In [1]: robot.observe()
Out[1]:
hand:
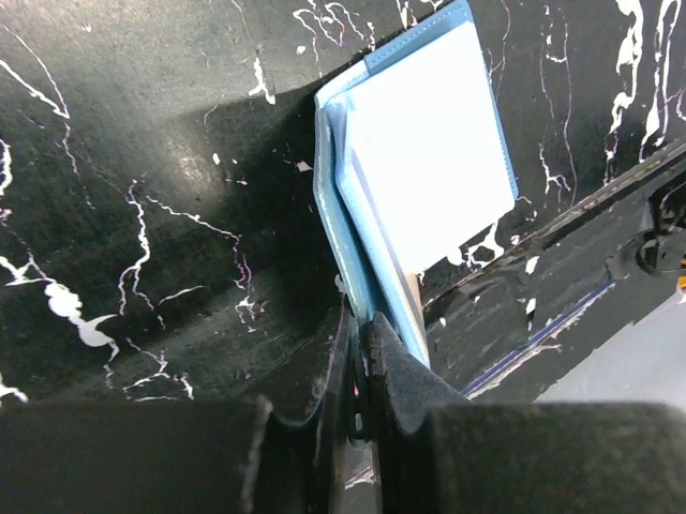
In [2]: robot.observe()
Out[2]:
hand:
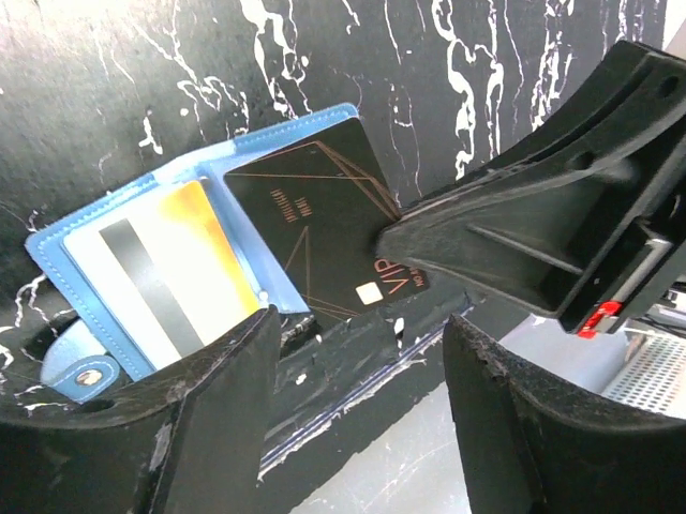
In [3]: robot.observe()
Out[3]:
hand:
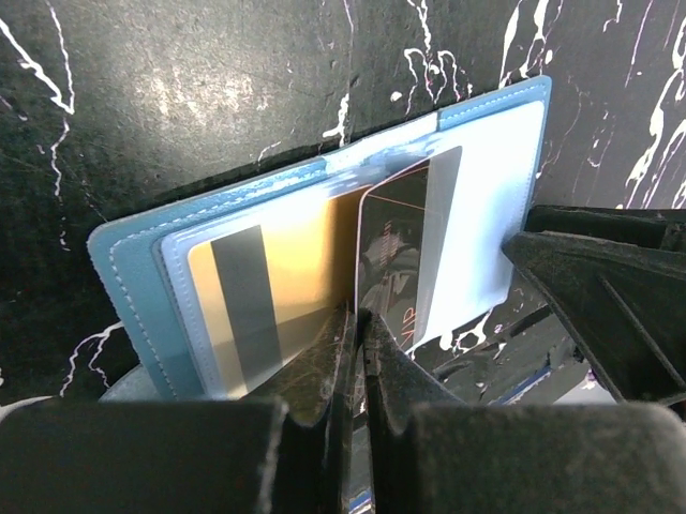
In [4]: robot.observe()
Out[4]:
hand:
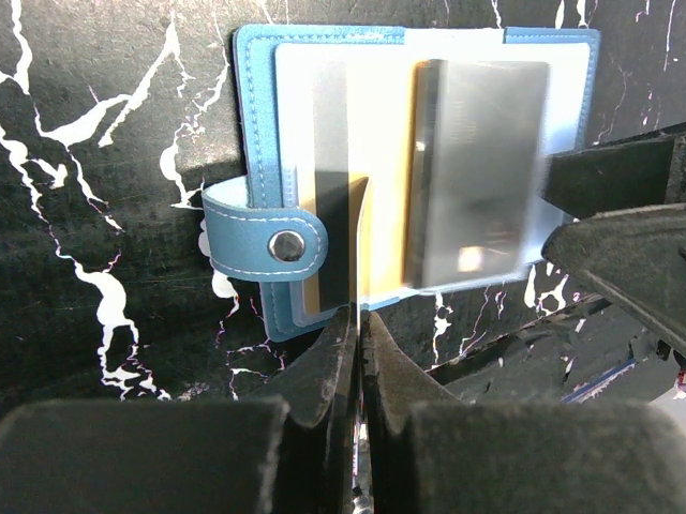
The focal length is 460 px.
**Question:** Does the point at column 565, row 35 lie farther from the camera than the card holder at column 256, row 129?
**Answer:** Yes

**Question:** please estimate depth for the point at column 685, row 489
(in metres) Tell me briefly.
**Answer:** 0.029 meters, roughly.

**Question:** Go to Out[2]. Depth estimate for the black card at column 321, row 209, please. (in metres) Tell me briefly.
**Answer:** Roughly 0.177 meters.

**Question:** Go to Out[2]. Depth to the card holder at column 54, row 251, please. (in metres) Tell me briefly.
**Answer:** Around 0.193 meters.

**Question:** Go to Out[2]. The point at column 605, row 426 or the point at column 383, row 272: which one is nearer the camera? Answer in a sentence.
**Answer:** Pretty sure it's the point at column 605, row 426.

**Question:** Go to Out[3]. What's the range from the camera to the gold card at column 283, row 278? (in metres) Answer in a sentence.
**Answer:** I'd say 0.129 meters.

